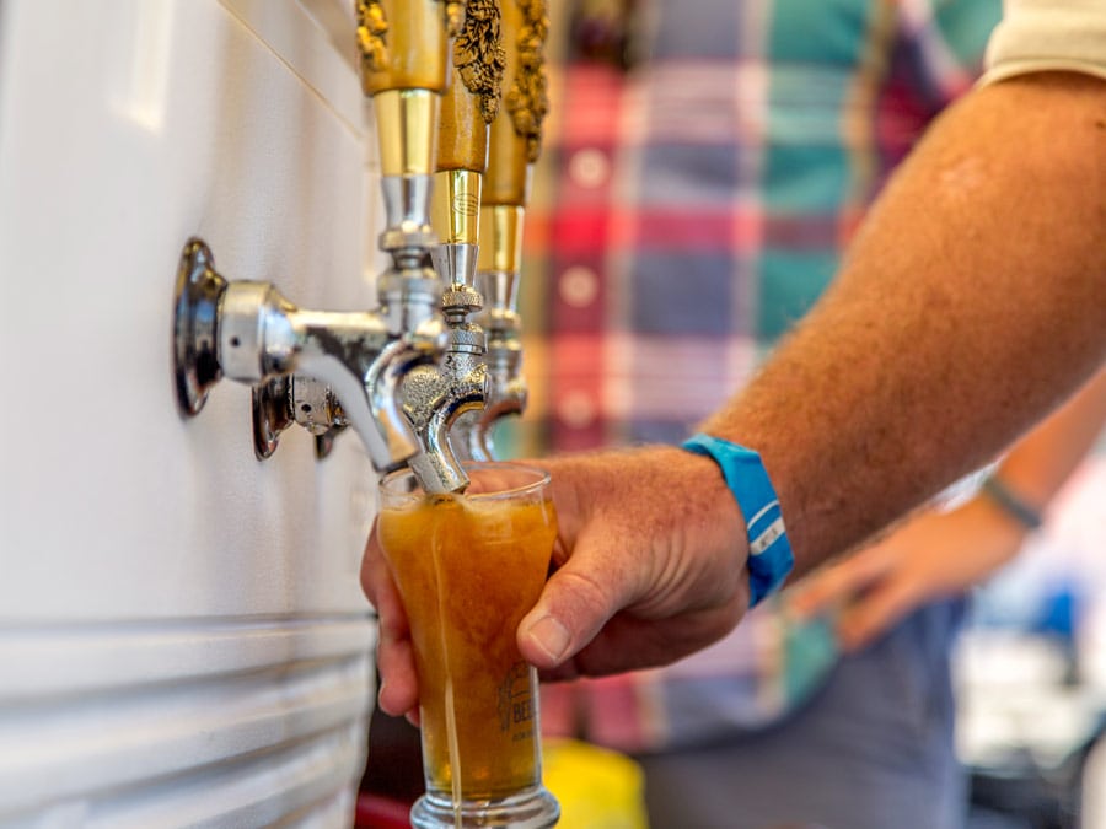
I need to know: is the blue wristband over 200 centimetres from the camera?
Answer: nope
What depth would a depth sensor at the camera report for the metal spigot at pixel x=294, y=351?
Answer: Its depth is about 69.4 centimetres.
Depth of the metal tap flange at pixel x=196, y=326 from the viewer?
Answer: 69.3 centimetres from the camera.
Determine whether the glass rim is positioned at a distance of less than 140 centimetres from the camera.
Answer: yep
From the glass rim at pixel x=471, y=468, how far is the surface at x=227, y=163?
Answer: Best guess: 16.7 centimetres.
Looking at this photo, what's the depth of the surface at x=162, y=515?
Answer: Depth: 68.2 centimetres.
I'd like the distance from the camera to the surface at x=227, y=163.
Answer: 72.3 centimetres.
